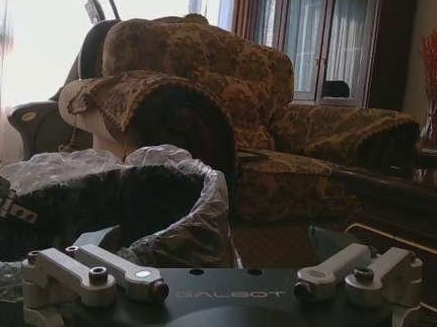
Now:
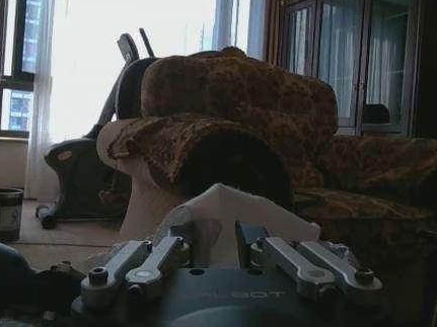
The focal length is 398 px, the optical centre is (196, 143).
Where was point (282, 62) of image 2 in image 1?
[250, 35]
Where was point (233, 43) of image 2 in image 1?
[203, 13]
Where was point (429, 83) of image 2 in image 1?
[384, 61]
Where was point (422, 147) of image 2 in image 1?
[363, 115]
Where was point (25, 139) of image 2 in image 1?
out of view
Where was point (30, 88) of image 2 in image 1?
out of view
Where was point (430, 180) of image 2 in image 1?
[366, 144]
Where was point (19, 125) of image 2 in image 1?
out of view
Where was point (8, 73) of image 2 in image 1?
out of view
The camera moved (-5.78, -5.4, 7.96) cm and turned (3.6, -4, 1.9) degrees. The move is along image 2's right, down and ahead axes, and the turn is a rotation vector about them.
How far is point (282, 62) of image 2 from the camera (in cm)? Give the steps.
Match in image 1: (250, 35)
Lens distortion: small
Without the rotation = (250, 35) rotated by (-3.6, 4, -1.9) degrees = (274, 58)
Parallax in x = 274 − 282 = -8 px, too small to triangulate
Estimated depth ≈ 383.9 cm
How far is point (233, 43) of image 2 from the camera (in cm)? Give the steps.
Match in image 1: (203, 13)
Lens distortion: small
Without the rotation = (203, 13) rotated by (-3.6, 4, -1.9) degrees = (227, 39)
Parallax in x = 227 − 233 = -6 px, too small to triangulate
Estimated depth ≈ 381.2 cm
